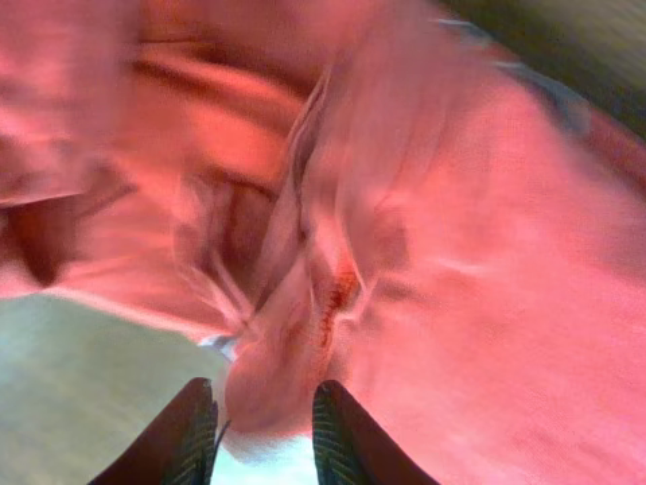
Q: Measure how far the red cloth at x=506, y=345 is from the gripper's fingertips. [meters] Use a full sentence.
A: The separation between the fingertips and the red cloth measures 0.090 m.
